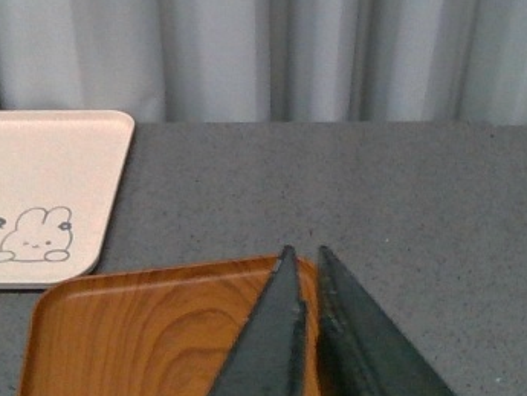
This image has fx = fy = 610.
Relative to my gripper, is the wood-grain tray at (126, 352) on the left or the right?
left

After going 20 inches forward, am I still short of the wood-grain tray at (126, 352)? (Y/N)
N

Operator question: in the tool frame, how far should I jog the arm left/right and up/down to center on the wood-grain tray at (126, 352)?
left by 3.5 inches and down by 11.2 inches

